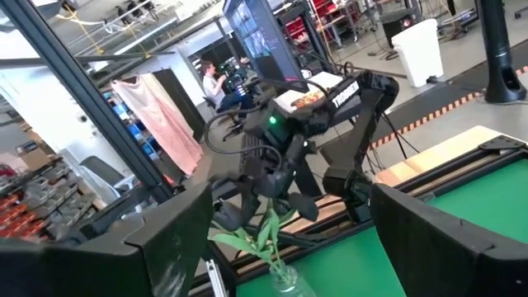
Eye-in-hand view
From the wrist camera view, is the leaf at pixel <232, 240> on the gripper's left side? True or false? True.
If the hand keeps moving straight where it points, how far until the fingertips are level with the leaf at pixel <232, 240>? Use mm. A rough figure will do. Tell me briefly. Roughly 251 millimetres ahead of the tips.
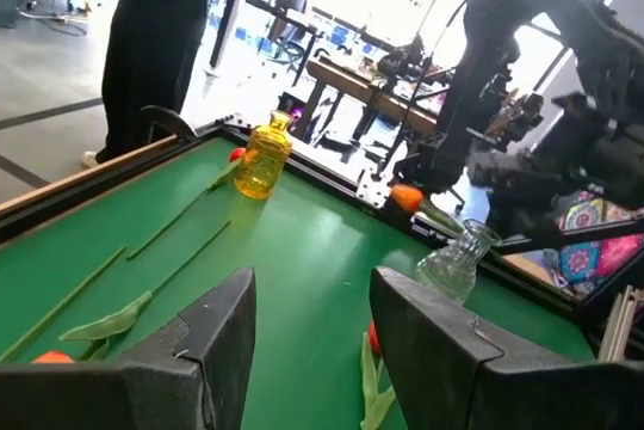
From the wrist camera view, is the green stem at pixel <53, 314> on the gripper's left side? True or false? True.
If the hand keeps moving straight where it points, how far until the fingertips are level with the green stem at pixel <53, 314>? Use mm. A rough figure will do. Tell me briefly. Roughly 169 millimetres ahead of the tips.
